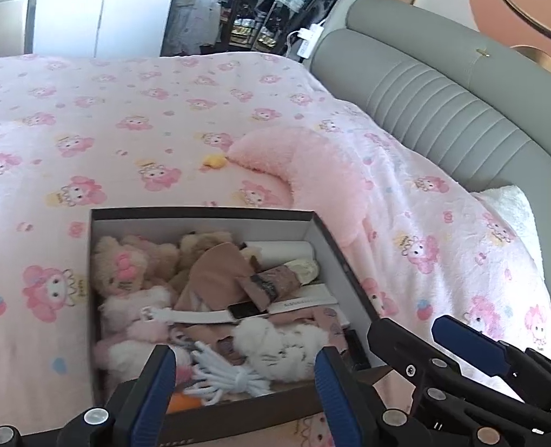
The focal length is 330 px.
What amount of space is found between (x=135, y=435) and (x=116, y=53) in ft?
6.807

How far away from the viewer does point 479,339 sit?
15.6 centimetres

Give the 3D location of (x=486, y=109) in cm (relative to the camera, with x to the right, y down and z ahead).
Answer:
(62.1, -35.2, 79.1)

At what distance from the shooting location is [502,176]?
0.710 meters

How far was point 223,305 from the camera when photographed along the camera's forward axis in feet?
1.098

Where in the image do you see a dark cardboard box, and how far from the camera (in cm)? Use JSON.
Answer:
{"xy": [201, 215], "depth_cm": 39.8}

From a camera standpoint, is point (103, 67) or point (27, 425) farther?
point (103, 67)

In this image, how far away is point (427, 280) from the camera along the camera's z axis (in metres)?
0.509

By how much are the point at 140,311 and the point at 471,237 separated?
0.544 m

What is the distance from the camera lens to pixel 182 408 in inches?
9.47

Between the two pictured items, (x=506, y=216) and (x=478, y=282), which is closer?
(x=478, y=282)

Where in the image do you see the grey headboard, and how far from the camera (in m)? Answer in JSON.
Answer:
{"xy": [461, 106], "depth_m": 0.832}

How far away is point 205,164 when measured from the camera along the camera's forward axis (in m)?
0.647

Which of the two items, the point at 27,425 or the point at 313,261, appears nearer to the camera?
the point at 27,425

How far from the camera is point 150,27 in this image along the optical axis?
62.77 inches

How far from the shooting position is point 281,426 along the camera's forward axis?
32.5 centimetres

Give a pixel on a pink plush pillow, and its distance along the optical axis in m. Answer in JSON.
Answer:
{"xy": [310, 160], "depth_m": 0.603}

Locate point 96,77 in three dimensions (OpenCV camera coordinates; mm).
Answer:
(-539, -481, 862)

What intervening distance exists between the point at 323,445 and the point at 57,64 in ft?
4.067

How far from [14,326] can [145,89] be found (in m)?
0.801
